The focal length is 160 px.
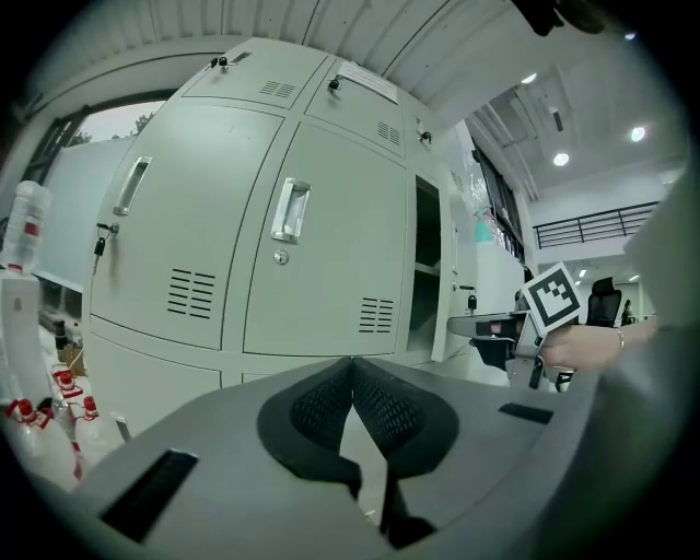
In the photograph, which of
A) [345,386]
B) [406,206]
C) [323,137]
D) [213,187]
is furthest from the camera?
[406,206]

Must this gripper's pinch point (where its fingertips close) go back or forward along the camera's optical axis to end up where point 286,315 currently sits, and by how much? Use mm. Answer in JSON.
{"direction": "forward", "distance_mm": 120}

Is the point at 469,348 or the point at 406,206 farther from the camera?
the point at 469,348

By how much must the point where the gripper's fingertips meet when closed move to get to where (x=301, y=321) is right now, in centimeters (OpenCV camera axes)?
(-8.1, 1.0, 12.9)

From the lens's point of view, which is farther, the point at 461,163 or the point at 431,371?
the point at 461,163

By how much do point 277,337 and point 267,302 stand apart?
0.174ft

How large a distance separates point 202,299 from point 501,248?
0.651 m

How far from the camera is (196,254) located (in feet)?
0.592

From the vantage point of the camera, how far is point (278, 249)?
0.756 feet

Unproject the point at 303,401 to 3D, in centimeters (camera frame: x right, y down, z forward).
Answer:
(-2.1, 5.5, 6.2)

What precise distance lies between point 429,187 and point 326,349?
0.479 m

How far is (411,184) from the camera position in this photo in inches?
14.22

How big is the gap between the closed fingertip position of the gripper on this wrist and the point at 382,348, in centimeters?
20.8

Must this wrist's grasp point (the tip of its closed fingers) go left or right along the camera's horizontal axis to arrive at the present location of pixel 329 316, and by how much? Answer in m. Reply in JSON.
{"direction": "left", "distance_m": 0.041}

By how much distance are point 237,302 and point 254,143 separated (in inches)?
10.52

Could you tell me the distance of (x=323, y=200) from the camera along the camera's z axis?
0.263m

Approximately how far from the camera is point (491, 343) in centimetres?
20.4

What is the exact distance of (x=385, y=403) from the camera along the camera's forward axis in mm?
73

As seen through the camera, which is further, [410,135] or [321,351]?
[410,135]

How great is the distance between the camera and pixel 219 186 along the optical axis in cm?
19.4

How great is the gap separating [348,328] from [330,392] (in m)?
0.190

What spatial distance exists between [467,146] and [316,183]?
9.584 ft

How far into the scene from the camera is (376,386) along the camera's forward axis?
0.080 m

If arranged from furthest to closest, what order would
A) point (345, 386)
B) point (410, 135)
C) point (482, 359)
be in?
1. point (410, 135)
2. point (482, 359)
3. point (345, 386)

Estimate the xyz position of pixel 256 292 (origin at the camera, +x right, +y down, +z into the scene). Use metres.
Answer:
(-0.132, 0.019, 0.215)

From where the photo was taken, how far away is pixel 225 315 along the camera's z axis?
0.195 metres

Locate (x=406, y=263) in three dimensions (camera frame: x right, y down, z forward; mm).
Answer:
(115, -33, 331)
